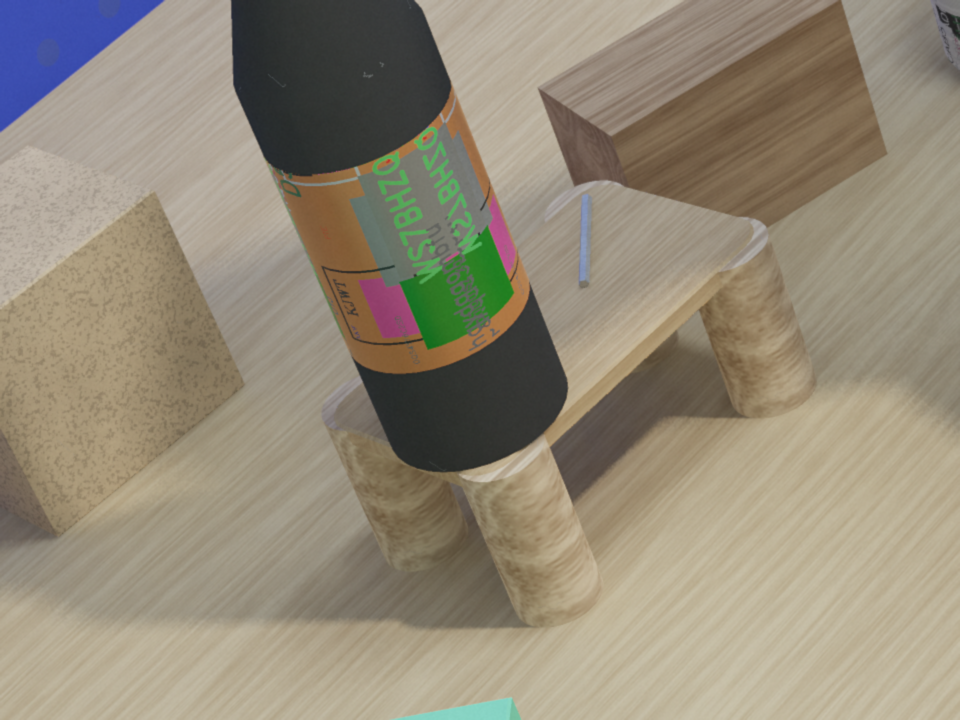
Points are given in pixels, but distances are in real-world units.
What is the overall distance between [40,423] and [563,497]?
8.79 inches

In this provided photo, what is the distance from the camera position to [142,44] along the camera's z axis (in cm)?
140.6

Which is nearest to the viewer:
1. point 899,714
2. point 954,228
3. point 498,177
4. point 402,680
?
point 899,714

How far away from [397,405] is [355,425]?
50mm

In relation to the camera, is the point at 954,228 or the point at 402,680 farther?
the point at 954,228

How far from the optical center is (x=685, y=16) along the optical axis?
1.126m

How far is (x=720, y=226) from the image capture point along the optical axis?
1.020 m

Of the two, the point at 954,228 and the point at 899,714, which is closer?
the point at 899,714

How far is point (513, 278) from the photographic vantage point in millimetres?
940

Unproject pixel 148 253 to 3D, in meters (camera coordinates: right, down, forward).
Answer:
(-0.119, -0.038, 1.109)

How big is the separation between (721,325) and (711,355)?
0.059 m

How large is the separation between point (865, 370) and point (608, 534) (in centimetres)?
10.5

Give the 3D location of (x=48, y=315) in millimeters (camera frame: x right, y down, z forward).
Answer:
(-152, -16, 1087)

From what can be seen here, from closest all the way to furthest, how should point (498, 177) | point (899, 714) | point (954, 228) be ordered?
point (899, 714) → point (954, 228) → point (498, 177)

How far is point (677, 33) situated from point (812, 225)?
3.34 inches

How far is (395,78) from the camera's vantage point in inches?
34.86

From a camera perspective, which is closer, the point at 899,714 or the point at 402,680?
the point at 899,714

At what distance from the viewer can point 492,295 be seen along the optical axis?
932 millimetres

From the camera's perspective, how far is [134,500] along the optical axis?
1118 mm

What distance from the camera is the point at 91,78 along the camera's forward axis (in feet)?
4.577

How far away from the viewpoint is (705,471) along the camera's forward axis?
3.357ft

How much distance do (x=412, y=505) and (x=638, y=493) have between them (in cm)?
7.5

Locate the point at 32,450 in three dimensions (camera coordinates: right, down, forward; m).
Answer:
(-0.159, 0.032, 1.097)
